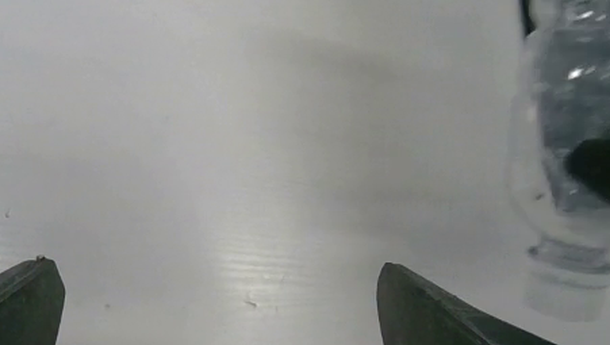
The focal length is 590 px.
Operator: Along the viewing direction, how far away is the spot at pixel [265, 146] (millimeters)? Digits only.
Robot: 388
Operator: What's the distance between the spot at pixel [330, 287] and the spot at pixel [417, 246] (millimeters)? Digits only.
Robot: 94
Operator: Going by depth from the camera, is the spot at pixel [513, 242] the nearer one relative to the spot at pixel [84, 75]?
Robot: No.
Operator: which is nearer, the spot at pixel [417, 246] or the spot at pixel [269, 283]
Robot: spot at pixel [269, 283]
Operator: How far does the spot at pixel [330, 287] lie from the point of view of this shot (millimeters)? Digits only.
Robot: 395
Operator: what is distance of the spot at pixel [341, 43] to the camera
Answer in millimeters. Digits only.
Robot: 456
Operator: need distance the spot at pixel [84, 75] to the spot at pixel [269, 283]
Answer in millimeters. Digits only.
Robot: 166
